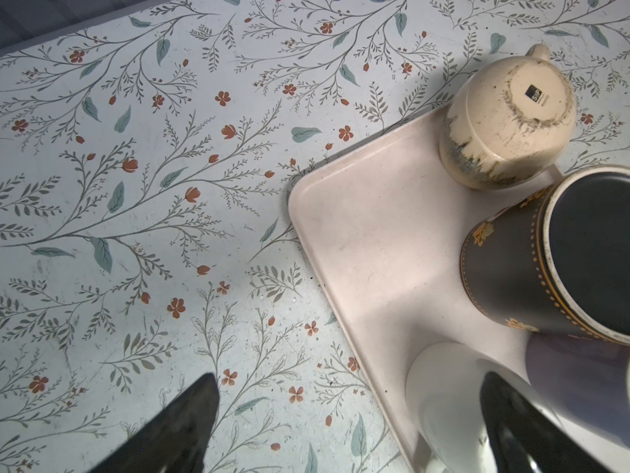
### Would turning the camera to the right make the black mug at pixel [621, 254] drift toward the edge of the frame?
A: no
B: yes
A

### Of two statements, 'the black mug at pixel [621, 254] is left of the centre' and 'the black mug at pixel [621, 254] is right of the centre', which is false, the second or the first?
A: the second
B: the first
B

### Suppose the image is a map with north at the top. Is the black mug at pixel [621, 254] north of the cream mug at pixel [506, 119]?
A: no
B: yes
A

